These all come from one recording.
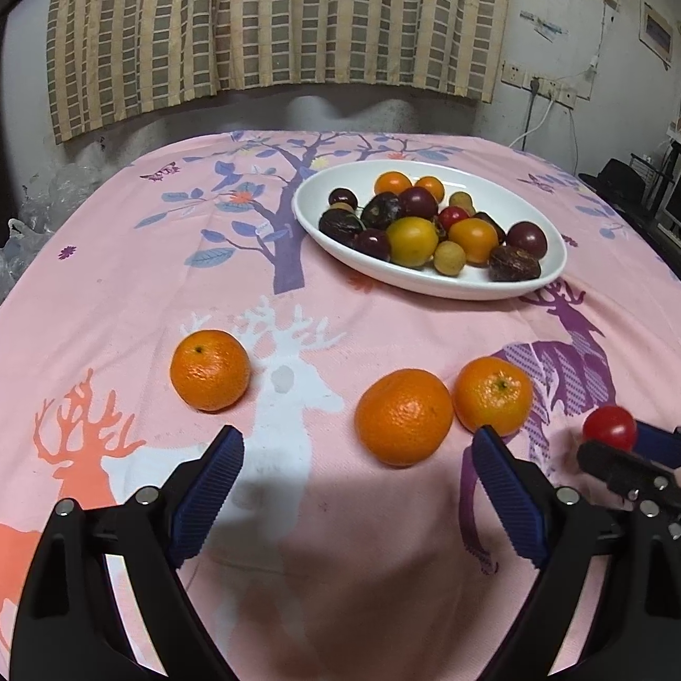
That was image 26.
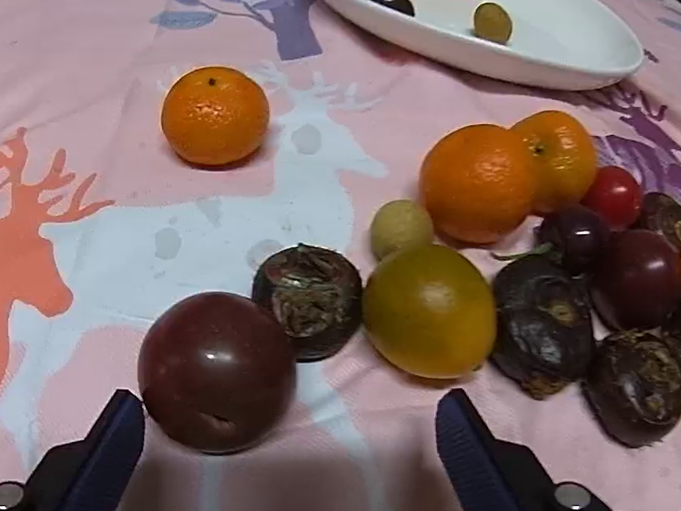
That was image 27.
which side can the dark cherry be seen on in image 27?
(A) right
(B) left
(B) left
